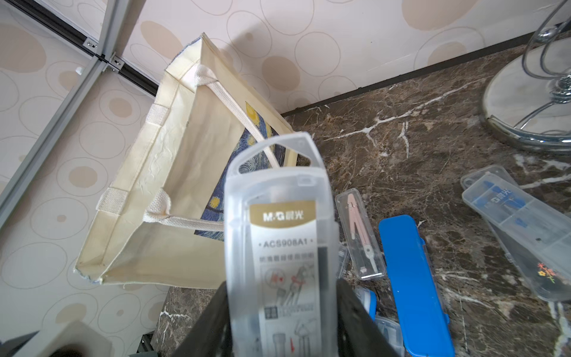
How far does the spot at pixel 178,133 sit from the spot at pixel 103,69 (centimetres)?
42.4 cm.
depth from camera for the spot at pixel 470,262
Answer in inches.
9.7 in.
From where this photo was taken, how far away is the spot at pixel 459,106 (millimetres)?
316 mm.
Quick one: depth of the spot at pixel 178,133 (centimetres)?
41.0 cm.
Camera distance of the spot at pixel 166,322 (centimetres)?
60.9 cm.
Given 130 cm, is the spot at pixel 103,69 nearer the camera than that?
Yes.
